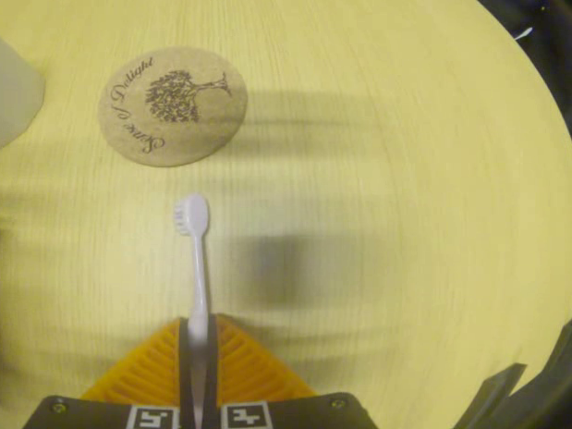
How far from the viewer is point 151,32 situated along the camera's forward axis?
0.620 feet

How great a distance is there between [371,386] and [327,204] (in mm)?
137

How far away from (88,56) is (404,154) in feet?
0.820

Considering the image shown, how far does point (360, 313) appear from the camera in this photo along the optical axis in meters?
0.172

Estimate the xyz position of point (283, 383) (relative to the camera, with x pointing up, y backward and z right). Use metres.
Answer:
(-0.068, -0.095, 0.004)

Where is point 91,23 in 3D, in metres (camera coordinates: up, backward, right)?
(0.206, -0.184, -0.155)

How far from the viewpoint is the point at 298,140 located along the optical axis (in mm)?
184

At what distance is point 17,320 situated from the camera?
0.410 ft

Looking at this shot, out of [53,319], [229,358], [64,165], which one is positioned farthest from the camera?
[64,165]

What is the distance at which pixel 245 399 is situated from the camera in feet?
0.269

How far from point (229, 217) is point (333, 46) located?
0.175m

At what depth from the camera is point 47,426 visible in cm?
4.2

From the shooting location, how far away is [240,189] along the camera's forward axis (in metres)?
0.171

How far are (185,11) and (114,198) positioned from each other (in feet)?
0.654

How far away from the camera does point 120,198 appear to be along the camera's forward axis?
157mm

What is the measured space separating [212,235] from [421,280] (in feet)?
0.456

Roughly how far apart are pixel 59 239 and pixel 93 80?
134 mm

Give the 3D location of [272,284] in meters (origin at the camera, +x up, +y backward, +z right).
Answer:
(-0.043, -0.164, -0.006)

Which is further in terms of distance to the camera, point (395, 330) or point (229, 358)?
point (395, 330)

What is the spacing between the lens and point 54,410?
50 millimetres

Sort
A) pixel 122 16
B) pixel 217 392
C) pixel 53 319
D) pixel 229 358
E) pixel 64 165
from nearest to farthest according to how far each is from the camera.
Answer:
1. pixel 217 392
2. pixel 229 358
3. pixel 53 319
4. pixel 64 165
5. pixel 122 16

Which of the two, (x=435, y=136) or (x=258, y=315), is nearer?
(x=258, y=315)

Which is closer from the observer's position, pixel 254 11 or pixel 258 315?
pixel 258 315
